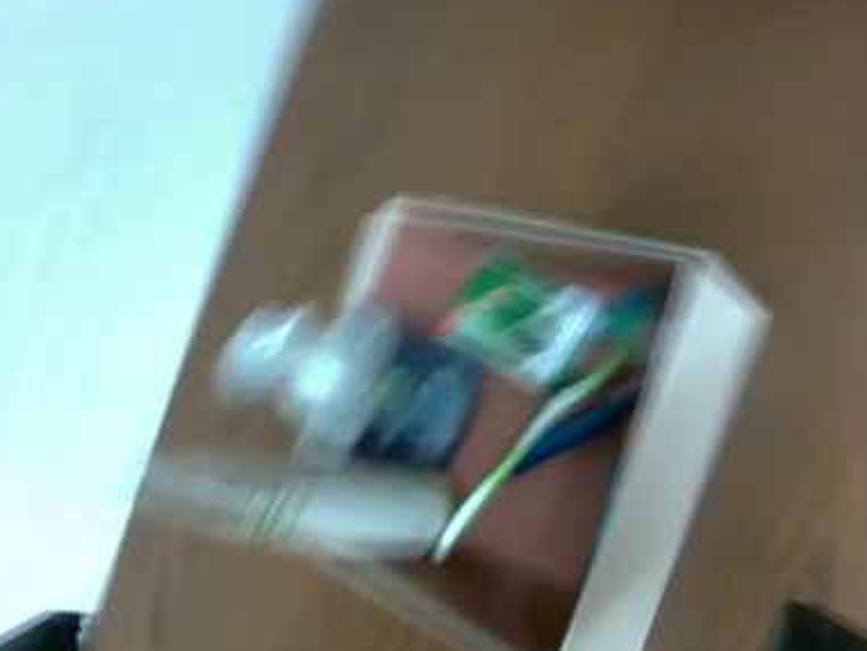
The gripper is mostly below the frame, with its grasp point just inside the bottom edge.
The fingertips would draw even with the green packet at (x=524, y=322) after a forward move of 31.7 cm.
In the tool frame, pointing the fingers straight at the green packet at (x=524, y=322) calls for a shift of 6.2 cm to the right and 7.9 cm down.
